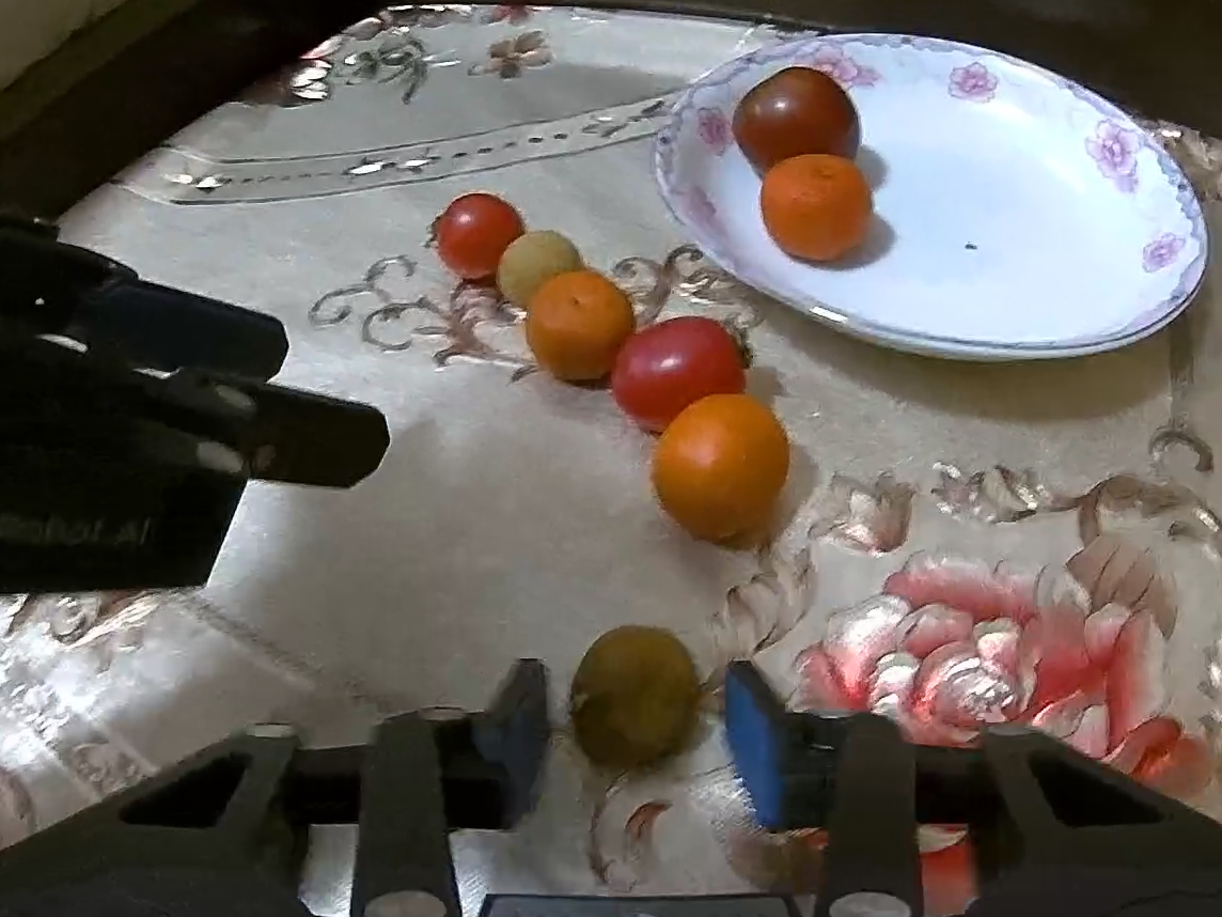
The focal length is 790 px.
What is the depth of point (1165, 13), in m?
0.225
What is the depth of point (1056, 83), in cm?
24.4
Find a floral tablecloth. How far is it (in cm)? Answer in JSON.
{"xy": [1013, 643], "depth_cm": 16.4}
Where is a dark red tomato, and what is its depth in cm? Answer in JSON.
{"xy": [796, 117], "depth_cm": 22.6}
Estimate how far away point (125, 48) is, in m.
0.293
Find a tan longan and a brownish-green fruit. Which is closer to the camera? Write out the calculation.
Tan longan: at (538, 264), depth ~ 22.6 cm
Brownish-green fruit: at (633, 693), depth ~ 14.9 cm
Compare the depths: 14.9 < 22.6
Closer to the camera: brownish-green fruit
